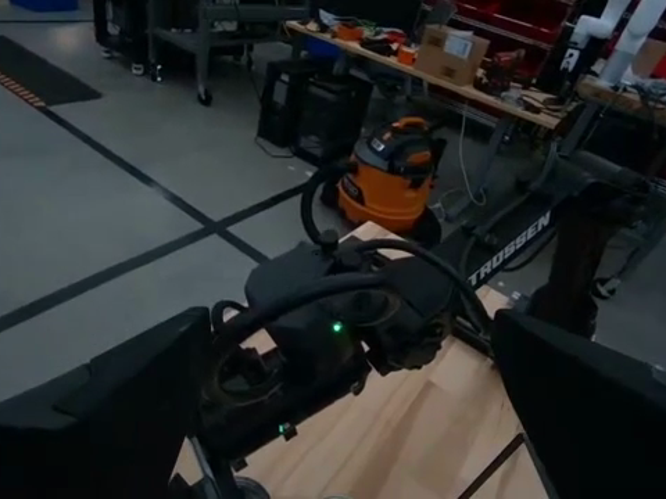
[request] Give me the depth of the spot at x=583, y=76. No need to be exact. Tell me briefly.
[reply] It's about 2.2 meters away.
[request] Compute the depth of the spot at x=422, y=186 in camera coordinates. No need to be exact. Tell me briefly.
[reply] I'd say 2.4 meters.
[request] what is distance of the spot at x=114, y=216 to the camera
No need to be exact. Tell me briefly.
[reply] It's roughly 2.1 meters from the lens.
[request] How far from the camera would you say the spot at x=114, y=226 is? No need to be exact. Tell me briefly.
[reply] About 2.1 meters from the camera.
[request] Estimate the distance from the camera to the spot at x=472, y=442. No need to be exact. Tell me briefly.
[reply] Roughly 0.6 meters from the viewpoint.
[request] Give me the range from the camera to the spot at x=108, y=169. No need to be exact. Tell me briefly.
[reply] I'd say 2.4 meters.
